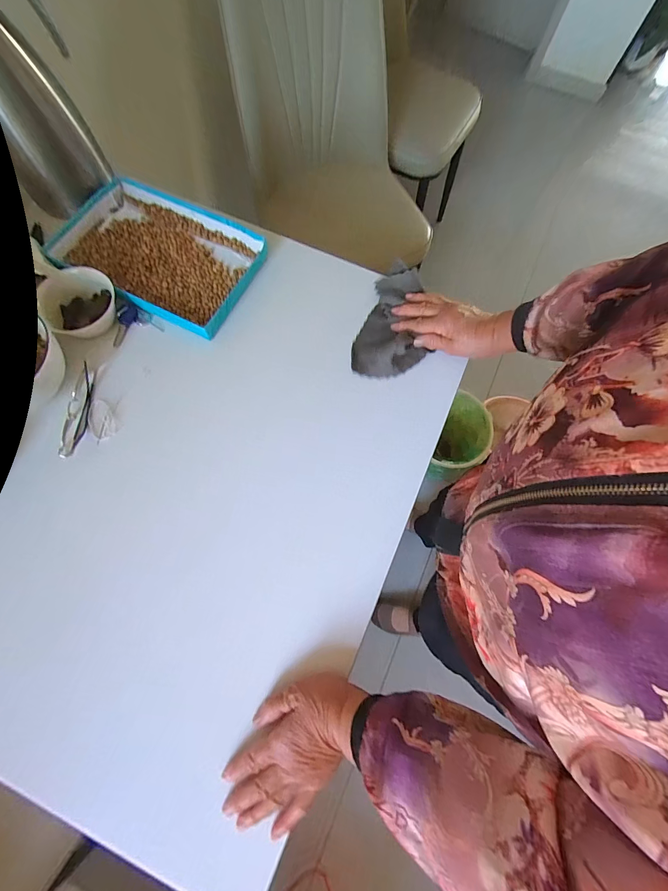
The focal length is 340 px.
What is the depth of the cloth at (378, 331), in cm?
52.2
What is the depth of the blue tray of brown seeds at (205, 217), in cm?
52.9
